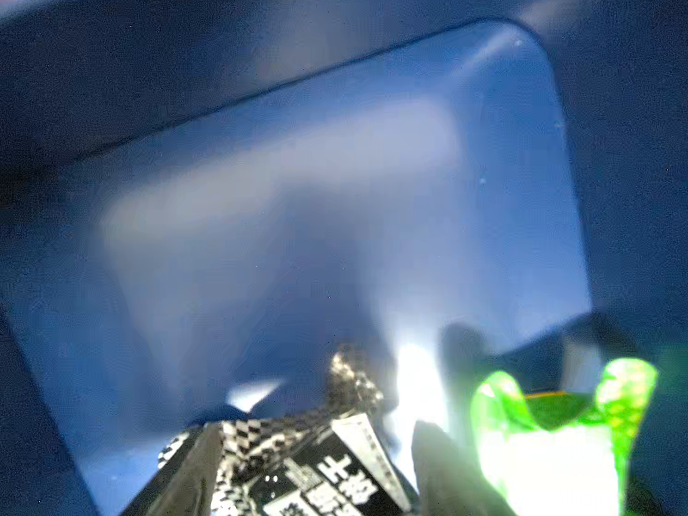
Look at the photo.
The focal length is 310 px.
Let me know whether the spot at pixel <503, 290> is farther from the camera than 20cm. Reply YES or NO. NO
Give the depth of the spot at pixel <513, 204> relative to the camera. 10.7cm
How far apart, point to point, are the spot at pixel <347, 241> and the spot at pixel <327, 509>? 7.7cm
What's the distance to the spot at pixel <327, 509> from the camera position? 9.4cm
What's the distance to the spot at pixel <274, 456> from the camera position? 9.7cm
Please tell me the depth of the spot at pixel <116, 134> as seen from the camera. 8.2cm
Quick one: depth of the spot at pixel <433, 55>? 9.7cm
